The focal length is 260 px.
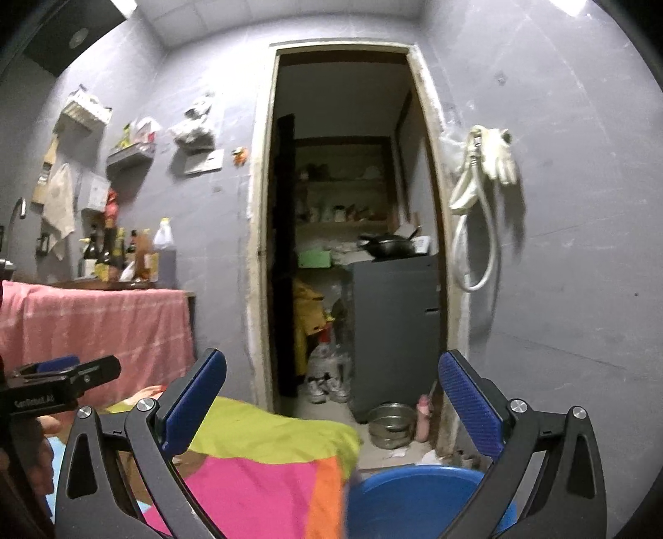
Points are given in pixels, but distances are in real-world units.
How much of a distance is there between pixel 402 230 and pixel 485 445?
1966mm

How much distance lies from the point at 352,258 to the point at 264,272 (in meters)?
1.211

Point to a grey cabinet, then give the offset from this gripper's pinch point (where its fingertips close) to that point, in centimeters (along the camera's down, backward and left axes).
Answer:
(394, 332), offset (22.9, -103.7, -31.0)

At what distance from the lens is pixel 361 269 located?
1.171 meters

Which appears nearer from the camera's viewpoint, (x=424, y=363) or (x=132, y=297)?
(x=132, y=297)

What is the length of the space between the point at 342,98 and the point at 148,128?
133.4 cm

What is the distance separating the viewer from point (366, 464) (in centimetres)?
83.5

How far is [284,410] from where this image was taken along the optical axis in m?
1.349

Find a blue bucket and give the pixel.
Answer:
[414,493]

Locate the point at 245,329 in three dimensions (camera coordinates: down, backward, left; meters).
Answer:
(0.180, -0.823, 0.282)

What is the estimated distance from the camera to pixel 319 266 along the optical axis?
195.6 centimetres

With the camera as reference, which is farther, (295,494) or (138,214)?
(138,214)

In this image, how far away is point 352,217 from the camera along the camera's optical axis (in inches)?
83.22

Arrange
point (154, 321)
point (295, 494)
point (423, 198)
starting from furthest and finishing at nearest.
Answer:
point (423, 198), point (154, 321), point (295, 494)

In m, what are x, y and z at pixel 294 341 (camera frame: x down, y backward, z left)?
(0.414, -1.571, 0.218)

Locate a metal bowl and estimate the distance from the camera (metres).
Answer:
(391, 419), 0.999 metres

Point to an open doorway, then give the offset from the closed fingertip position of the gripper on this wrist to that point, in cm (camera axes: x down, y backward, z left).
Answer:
(348, 232), offset (-40.2, -198.3, -16.1)

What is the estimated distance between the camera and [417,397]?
3.735 ft

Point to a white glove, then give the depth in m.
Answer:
(499,159), 0.537 m

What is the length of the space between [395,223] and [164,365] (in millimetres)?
1911

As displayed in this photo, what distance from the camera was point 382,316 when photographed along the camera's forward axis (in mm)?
1168

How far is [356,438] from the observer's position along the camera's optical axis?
1.154 feet
